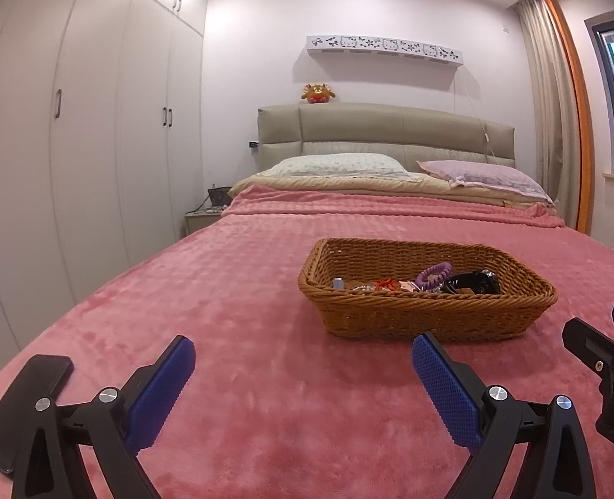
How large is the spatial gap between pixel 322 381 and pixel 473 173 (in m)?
1.32

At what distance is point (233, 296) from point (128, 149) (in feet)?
4.13

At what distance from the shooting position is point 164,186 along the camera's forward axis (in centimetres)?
148.0

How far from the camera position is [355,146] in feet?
5.34

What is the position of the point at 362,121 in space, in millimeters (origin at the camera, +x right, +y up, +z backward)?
(355, 829, -1592)

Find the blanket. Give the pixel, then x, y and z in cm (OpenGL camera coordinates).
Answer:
[261, 433], at (-3.1, -12.5, -15.3)

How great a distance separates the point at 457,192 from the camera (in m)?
1.10

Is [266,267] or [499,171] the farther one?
[499,171]

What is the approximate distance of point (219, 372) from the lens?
0.21 meters

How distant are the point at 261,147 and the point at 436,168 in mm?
1121

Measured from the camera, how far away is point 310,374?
214 mm

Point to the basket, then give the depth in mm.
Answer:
(426,319), 226 mm

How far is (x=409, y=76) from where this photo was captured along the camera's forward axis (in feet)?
5.32

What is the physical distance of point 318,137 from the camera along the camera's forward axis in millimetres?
1649

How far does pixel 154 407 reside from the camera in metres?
0.07

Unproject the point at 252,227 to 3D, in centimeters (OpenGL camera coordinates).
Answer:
(-15.5, 6.3, -76.3)

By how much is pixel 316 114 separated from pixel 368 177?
2.441 ft

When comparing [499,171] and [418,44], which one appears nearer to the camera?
[499,171]

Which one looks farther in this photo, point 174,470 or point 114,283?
point 114,283

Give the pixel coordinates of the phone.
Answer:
(18, 407)
